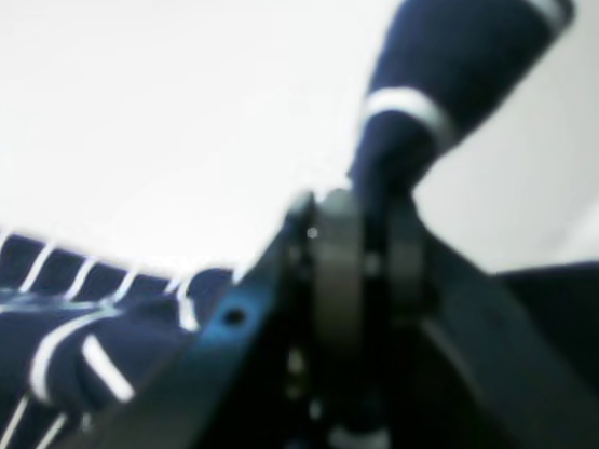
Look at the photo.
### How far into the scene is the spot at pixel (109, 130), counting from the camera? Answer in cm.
35.3

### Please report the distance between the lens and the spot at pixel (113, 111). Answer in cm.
35.8

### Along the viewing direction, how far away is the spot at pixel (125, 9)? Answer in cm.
38.7

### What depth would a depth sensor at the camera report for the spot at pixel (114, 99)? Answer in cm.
36.1

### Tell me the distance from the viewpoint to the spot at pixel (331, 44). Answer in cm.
33.3

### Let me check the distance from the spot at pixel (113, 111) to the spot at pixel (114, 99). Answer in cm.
0.8

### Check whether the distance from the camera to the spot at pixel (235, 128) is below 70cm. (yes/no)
yes

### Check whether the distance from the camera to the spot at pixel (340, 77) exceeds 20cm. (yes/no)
yes

